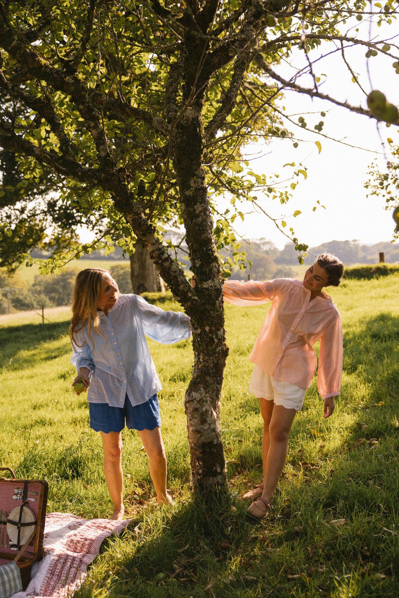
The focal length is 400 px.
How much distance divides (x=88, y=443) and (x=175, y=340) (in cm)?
228

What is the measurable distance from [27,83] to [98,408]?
3.03m

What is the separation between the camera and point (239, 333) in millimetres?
10078

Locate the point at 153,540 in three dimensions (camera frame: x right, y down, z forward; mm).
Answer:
(-340, 1792, 2951)

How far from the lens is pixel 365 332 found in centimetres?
830

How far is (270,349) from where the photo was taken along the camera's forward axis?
332cm

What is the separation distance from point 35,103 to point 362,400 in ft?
16.1

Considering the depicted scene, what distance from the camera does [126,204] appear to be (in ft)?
10.1

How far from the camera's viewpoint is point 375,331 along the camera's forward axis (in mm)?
8195

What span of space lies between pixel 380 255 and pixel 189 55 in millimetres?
19458

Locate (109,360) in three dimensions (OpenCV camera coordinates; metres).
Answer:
(-0.76, 0.52, 3.38)

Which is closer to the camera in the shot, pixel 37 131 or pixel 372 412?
pixel 37 131

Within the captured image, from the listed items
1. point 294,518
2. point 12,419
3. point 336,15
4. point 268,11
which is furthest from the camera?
point 12,419

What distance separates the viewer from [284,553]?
104 inches

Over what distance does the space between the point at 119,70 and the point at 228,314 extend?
10313mm

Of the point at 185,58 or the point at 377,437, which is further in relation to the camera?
the point at 377,437

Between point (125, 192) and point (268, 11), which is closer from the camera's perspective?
point (268, 11)

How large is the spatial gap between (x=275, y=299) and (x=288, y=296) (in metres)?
0.16

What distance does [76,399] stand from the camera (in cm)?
703

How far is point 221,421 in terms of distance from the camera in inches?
198

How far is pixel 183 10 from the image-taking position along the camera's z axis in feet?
9.18

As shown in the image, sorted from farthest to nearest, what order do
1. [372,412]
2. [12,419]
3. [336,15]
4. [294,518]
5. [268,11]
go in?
[12,419] > [372,412] > [336,15] > [294,518] > [268,11]

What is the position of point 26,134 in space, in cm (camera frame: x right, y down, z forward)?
(-182, -174, 420)
